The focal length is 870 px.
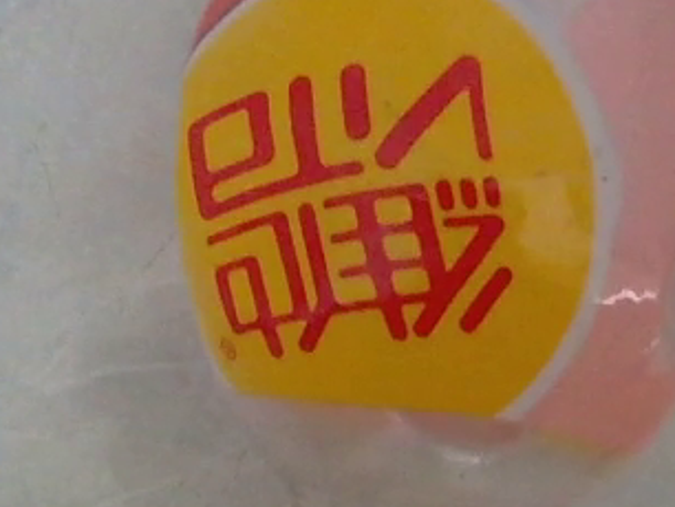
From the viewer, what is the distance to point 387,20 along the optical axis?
76 mm

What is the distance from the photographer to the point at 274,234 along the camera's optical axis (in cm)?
7.7

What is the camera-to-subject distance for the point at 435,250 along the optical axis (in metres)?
0.071

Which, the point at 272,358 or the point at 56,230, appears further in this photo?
the point at 56,230

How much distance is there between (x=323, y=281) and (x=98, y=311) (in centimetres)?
6.4

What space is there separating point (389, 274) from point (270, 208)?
0.012 m

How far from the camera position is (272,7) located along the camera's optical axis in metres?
0.082

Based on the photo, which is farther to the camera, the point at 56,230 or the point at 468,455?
the point at 56,230

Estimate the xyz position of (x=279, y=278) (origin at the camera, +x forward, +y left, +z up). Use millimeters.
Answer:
(77, 5, -2)

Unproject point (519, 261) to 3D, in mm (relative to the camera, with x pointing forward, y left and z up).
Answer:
(71, -15, -1)

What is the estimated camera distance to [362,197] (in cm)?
7.3

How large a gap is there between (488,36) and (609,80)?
1.1 cm

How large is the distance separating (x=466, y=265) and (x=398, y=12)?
0.88 inches

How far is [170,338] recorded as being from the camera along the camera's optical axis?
0.130 m

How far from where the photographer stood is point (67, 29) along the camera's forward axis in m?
0.135

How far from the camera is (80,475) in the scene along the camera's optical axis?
12.6cm

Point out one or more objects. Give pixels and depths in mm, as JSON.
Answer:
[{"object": "pink plastic bottle", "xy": [470, 144], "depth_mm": 71}]
